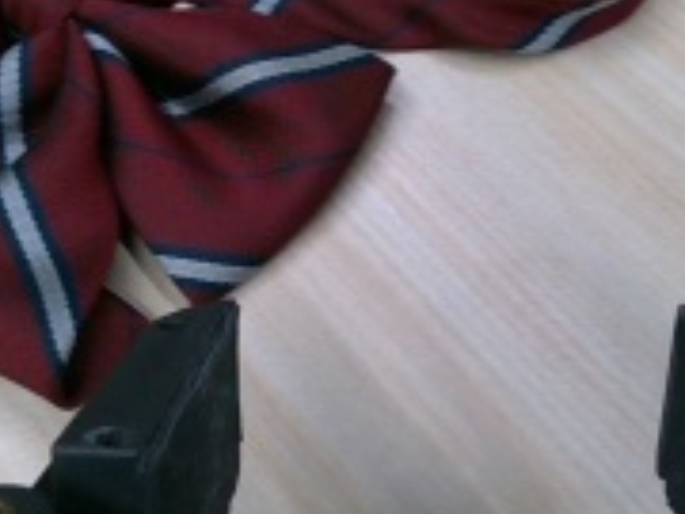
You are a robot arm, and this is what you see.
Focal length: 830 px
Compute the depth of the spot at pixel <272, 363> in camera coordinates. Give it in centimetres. Around 14.4 cm.
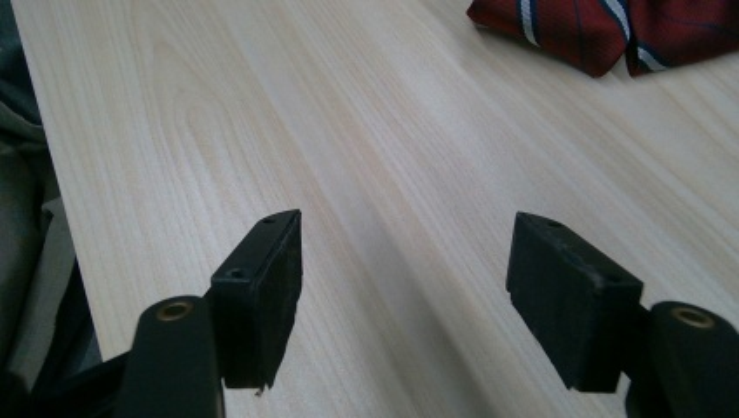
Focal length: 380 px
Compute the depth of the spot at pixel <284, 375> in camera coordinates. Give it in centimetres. Around 13.8 cm.
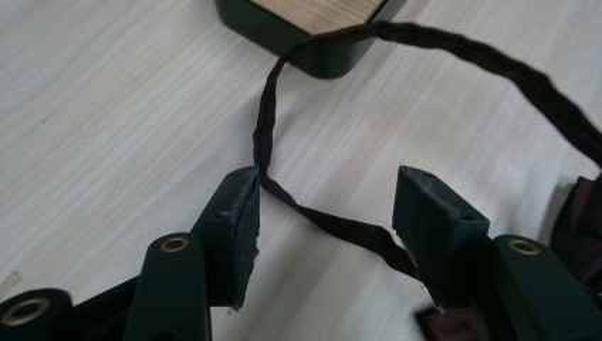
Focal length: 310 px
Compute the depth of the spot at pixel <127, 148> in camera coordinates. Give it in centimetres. Around 16.1 cm.
